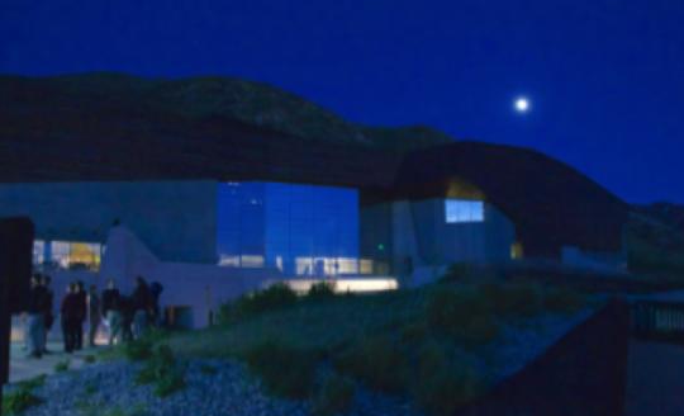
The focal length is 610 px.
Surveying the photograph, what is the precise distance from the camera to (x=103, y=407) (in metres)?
6.85

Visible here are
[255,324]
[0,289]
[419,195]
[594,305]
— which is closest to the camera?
[0,289]

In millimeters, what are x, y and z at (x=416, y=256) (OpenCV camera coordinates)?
(4527, 2966, 36907)

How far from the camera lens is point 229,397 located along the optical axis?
270 inches

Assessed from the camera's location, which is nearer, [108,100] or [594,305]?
[594,305]

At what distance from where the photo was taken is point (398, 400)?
7.12 m

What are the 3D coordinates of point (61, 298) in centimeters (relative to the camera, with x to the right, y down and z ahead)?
(-837, 270, 1874)

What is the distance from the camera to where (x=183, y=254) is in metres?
27.3

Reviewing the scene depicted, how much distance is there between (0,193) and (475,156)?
80.8ft

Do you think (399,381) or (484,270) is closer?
(399,381)

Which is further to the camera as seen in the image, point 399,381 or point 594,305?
point 594,305

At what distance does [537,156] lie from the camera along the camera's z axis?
131ft

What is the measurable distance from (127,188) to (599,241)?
31.9m

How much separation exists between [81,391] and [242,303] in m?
7.36

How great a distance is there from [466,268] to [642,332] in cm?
1022

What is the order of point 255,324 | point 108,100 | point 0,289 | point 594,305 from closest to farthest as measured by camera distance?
point 0,289
point 255,324
point 594,305
point 108,100

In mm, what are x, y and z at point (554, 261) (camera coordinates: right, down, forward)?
(12588, 3195, 35547)

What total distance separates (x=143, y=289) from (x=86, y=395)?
720 cm

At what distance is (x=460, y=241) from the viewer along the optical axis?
36344 mm

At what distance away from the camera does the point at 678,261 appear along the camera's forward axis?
7196 cm

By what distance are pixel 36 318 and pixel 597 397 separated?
1066cm

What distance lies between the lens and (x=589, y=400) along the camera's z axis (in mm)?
7634

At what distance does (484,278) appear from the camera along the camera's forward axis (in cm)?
2091
